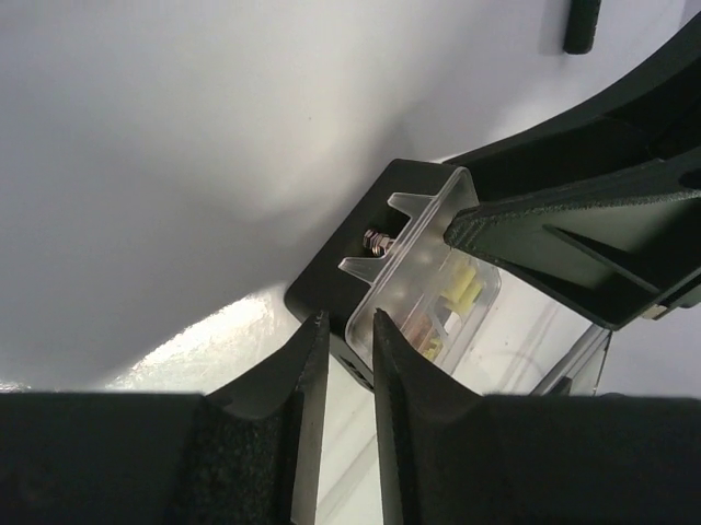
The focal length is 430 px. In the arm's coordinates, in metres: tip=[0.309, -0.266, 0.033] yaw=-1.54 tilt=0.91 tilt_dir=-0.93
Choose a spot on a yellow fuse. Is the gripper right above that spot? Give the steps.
Yellow fuse: pixel (461, 281)
Spot straight below the gripper: (333, 315)
Error right in the picture ≈ 0.065 m
Error up in the picture ≈ -0.006 m, after correcting for the viewing angle (in raw pixels, the point is above the landing spot)
Picture right, in the arm's axes = (cos(yaw), sin(yaw)) = (cos(-1.54), sin(-1.54)) = (0.031, -1.000)
Picture up, in the arm's axes = (-sin(yaw), cos(yaw)) = (1.000, 0.031)
Move = error right · picture right + error up · picture up = 0.065 · (0.031, -1.000) + (-0.006) · (1.000, 0.031) = (-0.004, -0.065) m
Target = tip + move = (0.309, -0.266) + (-0.004, -0.065) = (0.305, -0.331) m
Length of the move = √((-0.004)² + (-0.065)²) = 0.065 m
Lined up (within 0.02 m)? 0.065 ≥ 0.02, so no
